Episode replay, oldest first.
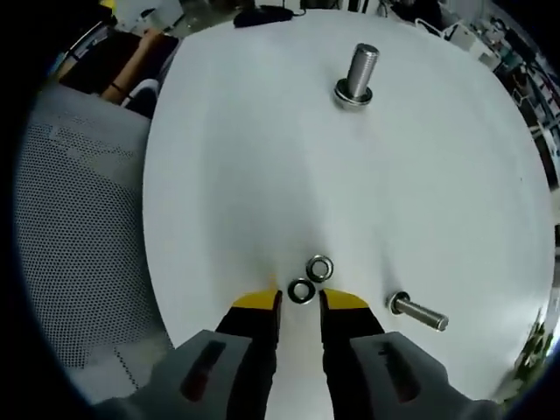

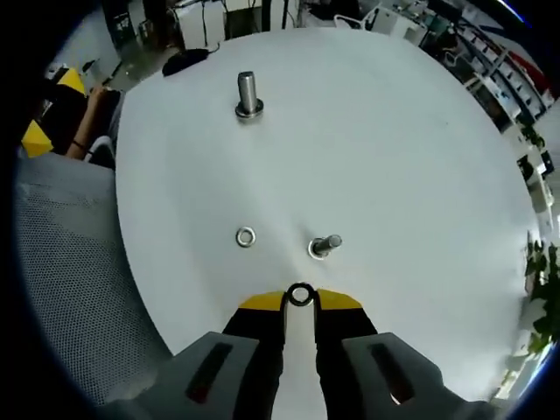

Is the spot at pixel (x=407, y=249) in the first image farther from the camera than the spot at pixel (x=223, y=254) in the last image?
No.
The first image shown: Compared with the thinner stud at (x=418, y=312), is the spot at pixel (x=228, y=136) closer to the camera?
No.
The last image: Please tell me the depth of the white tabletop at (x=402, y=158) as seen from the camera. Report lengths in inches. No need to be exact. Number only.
8
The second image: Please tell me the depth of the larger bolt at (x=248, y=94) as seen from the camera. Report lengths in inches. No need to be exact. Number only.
7
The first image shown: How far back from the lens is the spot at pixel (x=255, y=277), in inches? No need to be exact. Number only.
5
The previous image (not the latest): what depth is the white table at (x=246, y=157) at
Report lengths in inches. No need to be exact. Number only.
5
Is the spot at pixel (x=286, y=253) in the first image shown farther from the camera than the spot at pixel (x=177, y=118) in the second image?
No.
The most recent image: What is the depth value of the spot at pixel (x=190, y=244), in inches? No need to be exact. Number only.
6
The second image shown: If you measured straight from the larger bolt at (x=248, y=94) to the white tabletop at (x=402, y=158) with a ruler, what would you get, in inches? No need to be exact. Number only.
8
